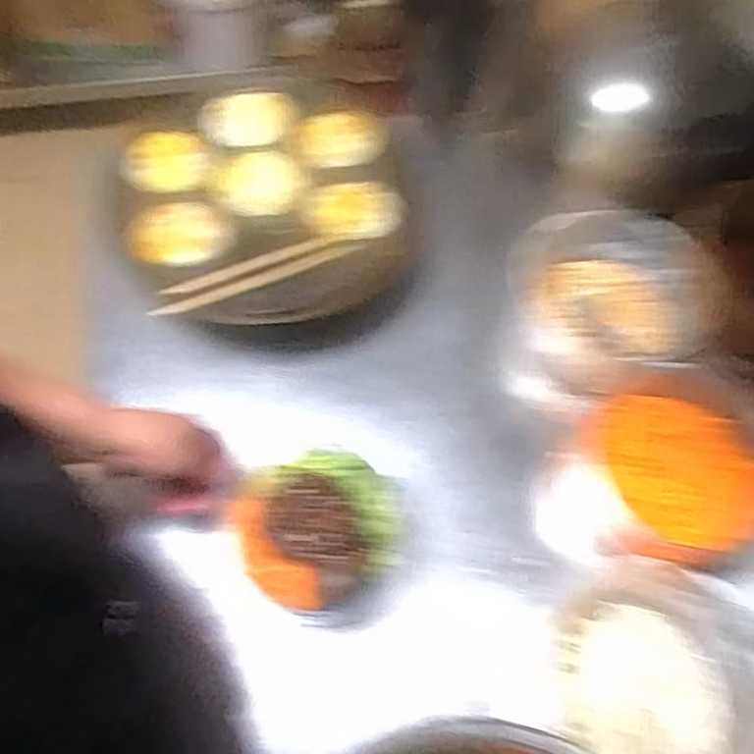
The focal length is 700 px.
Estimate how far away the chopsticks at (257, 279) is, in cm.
67.7
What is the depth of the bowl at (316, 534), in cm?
59.4
